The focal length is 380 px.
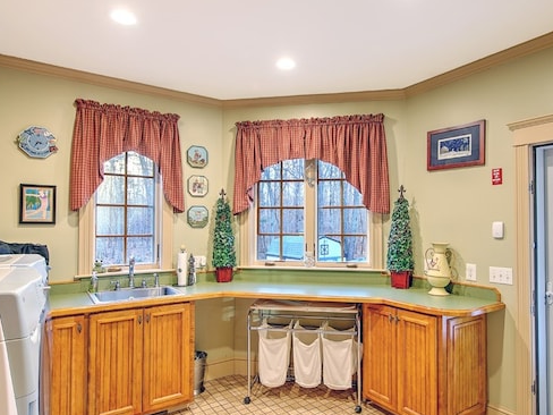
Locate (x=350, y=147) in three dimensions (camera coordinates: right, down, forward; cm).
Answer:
(69, -55, 353)

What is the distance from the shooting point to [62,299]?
2.83m

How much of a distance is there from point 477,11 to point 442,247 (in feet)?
5.35

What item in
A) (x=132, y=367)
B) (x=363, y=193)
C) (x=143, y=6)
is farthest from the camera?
(x=363, y=193)

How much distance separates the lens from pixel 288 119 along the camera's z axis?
3701 millimetres

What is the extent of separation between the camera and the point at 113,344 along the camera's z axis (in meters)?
2.70

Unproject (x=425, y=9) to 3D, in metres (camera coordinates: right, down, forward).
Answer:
(0.86, -1.13, 2.20)

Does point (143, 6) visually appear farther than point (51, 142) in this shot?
No

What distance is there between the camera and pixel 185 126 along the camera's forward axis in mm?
3681

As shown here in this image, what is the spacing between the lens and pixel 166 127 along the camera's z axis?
3.54 m

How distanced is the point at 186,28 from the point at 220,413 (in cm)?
279

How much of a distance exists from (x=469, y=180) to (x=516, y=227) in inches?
19.8

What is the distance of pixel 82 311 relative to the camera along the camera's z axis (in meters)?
2.59

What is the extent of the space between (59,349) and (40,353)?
1045 millimetres

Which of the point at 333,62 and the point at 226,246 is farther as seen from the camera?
the point at 226,246

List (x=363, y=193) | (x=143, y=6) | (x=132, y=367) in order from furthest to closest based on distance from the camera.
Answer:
(x=363, y=193)
(x=132, y=367)
(x=143, y=6)

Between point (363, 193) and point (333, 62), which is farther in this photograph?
point (363, 193)

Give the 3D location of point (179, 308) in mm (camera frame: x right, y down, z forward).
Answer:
(-735, 775, 2940)

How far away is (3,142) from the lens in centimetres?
291

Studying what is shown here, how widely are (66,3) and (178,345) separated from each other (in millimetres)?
2344

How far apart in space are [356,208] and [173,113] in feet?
6.27

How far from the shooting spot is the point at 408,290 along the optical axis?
3134mm

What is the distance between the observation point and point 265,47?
269 centimetres
